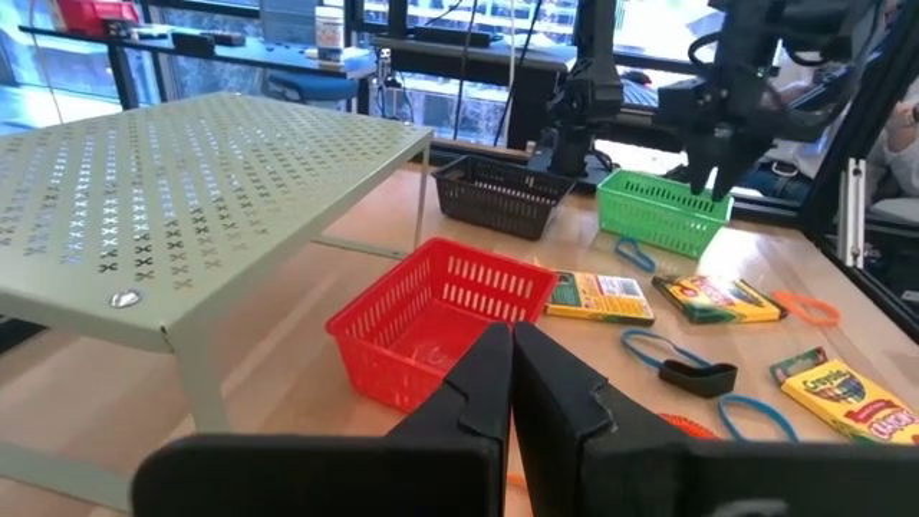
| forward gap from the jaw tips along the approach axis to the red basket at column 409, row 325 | 0.241 m |
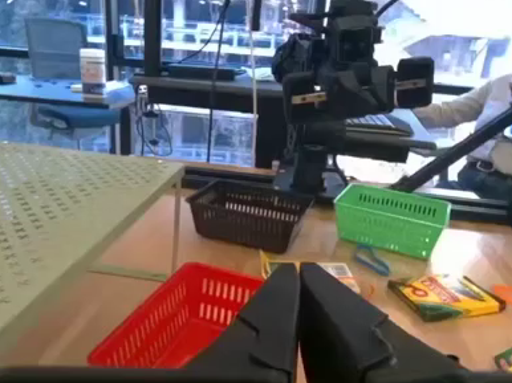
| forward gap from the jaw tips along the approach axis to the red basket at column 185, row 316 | 0.246 m |
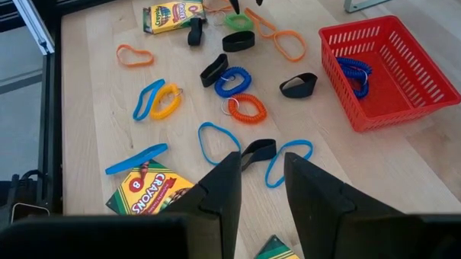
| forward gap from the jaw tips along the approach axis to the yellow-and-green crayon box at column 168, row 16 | 0.394 m |
